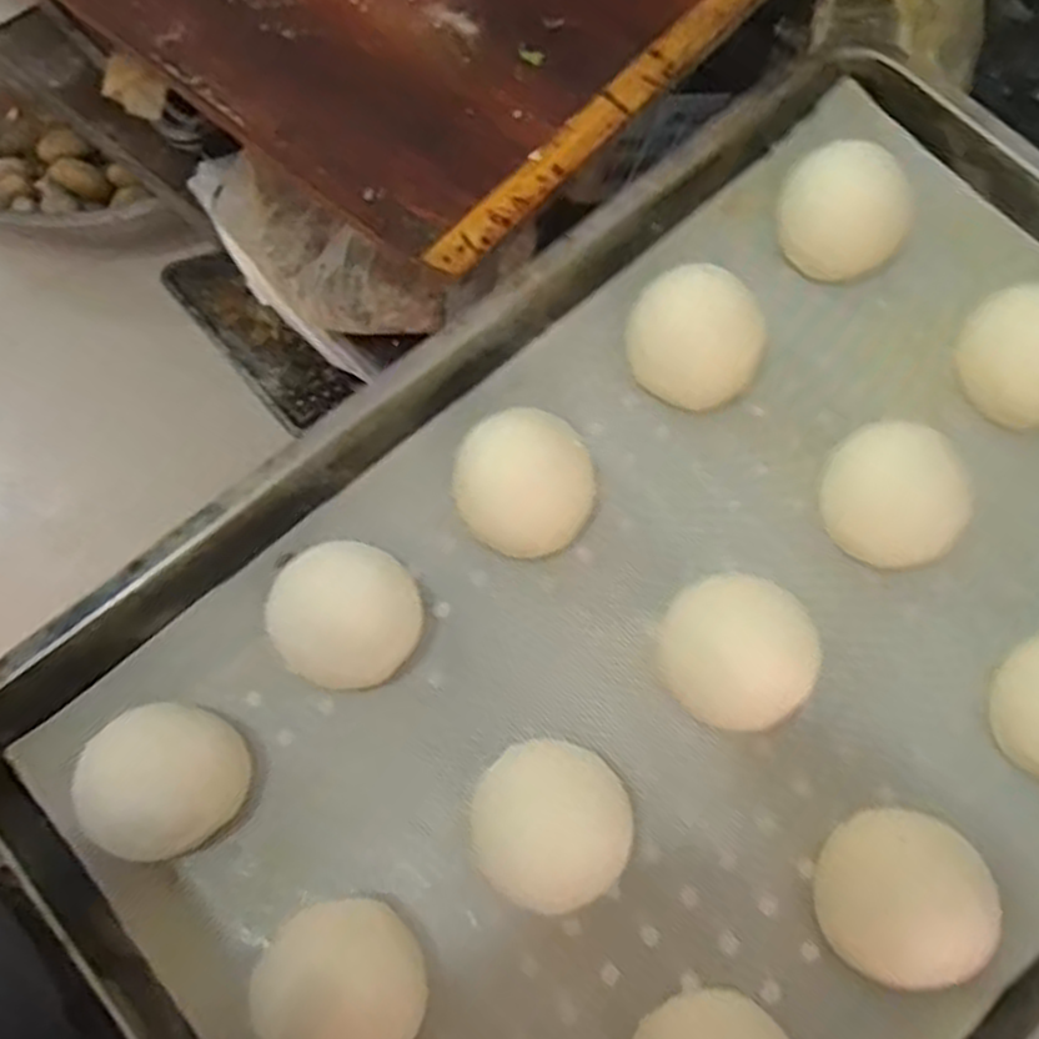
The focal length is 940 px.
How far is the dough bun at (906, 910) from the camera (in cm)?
37.5
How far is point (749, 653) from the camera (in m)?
0.397
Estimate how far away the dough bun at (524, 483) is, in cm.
45.6
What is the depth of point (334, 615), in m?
0.414
